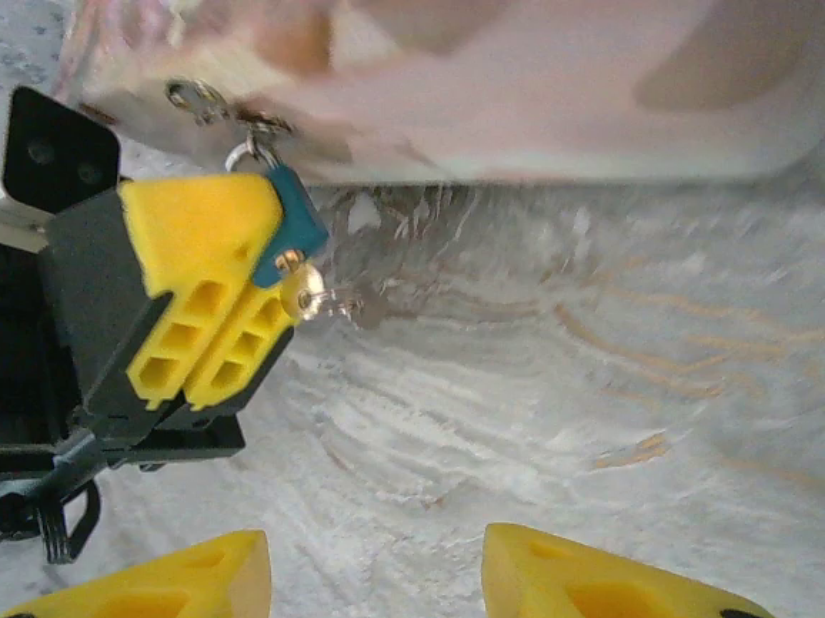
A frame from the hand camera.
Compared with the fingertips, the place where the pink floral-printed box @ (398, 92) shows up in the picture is higher.
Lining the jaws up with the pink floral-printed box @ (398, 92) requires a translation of 5 mm to the right and 70 mm up.
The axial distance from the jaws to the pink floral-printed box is 61 mm.
